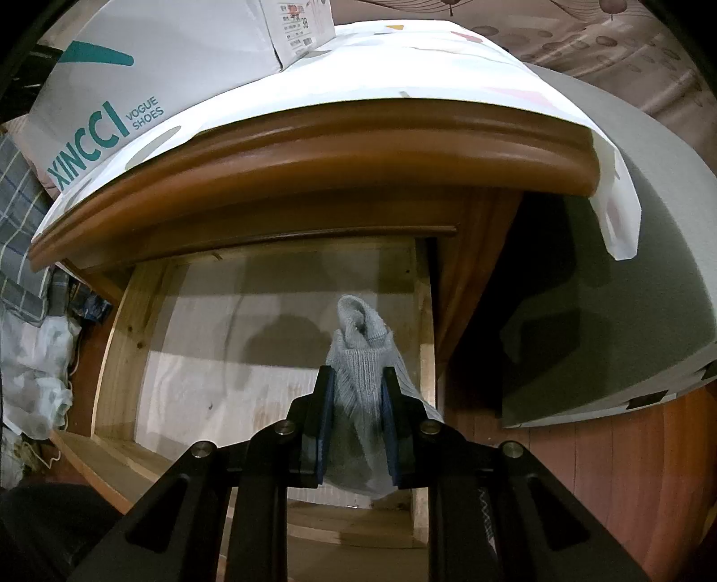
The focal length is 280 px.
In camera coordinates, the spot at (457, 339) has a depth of 262 millimetres.
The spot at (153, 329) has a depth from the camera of 311 millimetres.
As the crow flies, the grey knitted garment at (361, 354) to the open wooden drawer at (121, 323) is 327 millimetres.
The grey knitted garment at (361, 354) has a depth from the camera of 117 millimetres.
